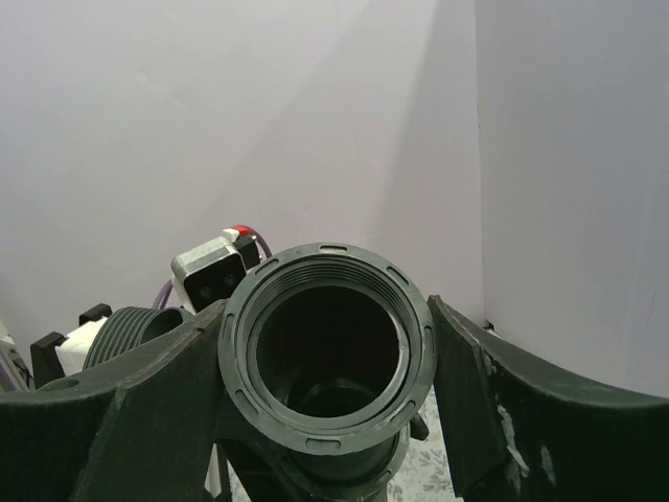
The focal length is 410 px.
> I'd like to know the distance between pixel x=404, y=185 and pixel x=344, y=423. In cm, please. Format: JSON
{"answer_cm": 84}
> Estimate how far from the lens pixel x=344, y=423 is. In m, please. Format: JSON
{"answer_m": 0.12}
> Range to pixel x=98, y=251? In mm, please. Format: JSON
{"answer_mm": 766}
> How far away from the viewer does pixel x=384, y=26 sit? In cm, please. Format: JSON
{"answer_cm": 79}
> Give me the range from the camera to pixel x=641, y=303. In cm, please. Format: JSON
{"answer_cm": 68}
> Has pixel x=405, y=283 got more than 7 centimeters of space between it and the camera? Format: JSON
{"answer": true}
